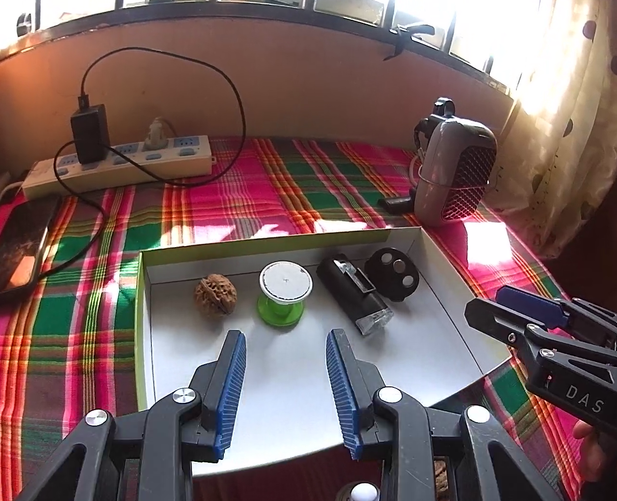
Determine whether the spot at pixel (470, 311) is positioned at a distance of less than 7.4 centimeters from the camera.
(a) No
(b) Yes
(a)
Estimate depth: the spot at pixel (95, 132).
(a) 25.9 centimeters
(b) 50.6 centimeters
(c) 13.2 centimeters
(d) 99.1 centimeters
(a)
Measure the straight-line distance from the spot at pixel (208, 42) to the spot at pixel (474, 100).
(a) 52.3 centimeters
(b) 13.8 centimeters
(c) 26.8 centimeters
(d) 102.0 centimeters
(a)
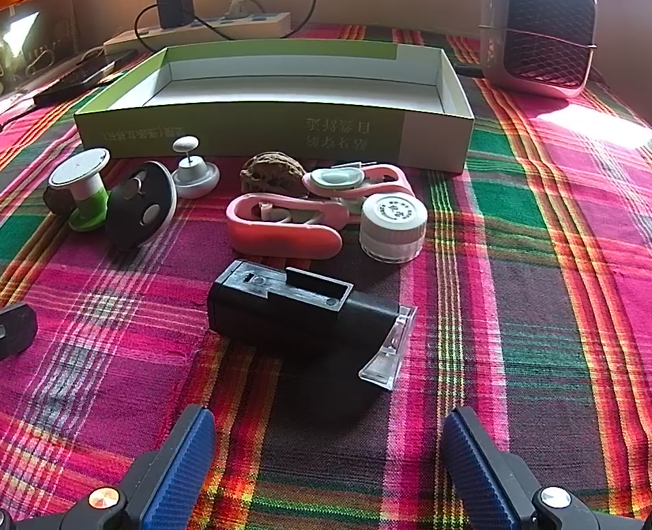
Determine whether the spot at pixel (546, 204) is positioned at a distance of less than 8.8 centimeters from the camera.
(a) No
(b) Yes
(a)
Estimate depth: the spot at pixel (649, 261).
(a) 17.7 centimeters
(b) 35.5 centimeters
(a)
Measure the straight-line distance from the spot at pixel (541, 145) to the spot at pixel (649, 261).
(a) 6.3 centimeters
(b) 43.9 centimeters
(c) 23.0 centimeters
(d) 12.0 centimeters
(d)
